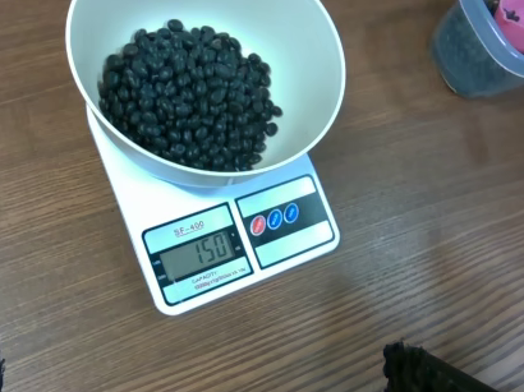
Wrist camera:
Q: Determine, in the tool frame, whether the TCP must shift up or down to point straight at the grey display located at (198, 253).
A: Shift down.
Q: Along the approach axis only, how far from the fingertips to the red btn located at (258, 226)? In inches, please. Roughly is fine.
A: 8 inches or so.
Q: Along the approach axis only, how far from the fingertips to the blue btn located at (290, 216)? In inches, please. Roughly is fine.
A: 8 inches or so.
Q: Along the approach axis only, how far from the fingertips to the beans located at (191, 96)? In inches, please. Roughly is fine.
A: 8 inches or so.
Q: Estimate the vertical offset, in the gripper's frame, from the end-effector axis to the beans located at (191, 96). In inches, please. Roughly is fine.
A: It's 1 inch up.
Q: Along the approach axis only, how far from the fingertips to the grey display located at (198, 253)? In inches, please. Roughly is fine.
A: 7 inches or so.
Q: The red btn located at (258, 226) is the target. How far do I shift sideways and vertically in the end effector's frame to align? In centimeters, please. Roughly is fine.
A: It's 4 centimeters right and 7 centimeters down.
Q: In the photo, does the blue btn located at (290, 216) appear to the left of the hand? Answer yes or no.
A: no
